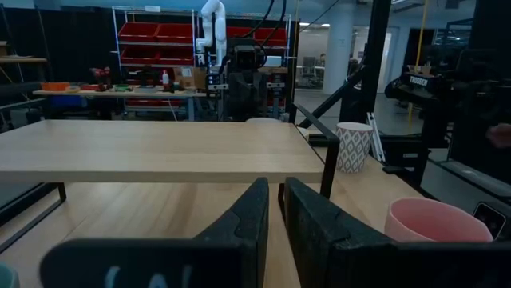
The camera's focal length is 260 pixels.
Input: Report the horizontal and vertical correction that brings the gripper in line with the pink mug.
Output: 18.4 cm to the right / 12.8 cm down.
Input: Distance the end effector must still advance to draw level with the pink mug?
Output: 15.7 cm.
